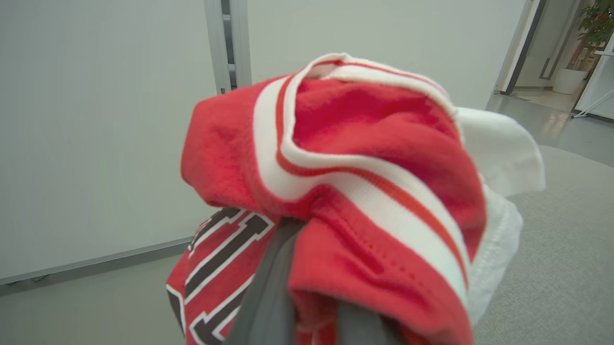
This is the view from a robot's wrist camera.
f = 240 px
Question: How far into the scene is the jersey at pixel [346, 167], counting from the camera?
(1) 1.7 in (2) 4.8 in (3) 1.0 in (4) 2.9 in
Answer: (4)

Question: How far into the scene is pixel [529, 89], counting from the camera?
(1) 185.9 in (2) 121.2 in
Answer: (2)

Question: How far into the scene is pixel [482, 66], counting from the camera?
(1) 47.7 in (2) 22.9 in (3) 33.0 in
Answer: (3)

Question: How far into the scene is pixel [84, 307], counting from the camera?
(1) 22.1 in (2) 15.6 in (3) 31.4 in
Answer: (1)

